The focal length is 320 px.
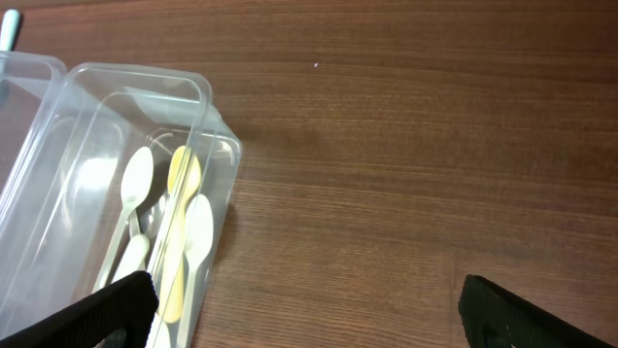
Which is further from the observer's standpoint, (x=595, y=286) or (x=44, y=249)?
(x=44, y=249)

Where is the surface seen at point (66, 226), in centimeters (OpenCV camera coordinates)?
(-22.7, 4.9, 29.1)

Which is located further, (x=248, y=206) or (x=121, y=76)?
(x=248, y=206)

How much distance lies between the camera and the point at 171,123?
31.8 cm

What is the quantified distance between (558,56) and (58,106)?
0.435 m

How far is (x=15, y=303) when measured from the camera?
280 mm

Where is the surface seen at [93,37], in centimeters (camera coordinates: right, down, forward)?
(-27.3, -17.3, 39.4)

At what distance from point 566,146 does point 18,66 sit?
1.574 feet

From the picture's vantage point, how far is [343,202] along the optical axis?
0.284 meters

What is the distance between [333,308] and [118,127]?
0.889ft

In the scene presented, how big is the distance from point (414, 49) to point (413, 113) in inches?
2.82

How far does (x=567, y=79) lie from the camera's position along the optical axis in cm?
28.3

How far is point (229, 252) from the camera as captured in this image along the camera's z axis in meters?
0.288

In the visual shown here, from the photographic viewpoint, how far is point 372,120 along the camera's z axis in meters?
0.302

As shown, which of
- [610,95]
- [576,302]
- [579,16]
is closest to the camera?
[576,302]

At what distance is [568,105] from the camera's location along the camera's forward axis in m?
0.276

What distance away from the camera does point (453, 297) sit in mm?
249

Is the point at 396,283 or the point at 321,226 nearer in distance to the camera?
the point at 396,283

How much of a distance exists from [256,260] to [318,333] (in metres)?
0.081

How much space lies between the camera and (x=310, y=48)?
0.336 m

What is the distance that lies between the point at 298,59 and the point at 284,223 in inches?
6.81

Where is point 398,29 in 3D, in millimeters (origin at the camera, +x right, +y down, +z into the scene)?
(93, -150, 325)

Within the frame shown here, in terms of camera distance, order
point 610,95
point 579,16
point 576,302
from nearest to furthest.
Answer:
point 576,302 → point 610,95 → point 579,16
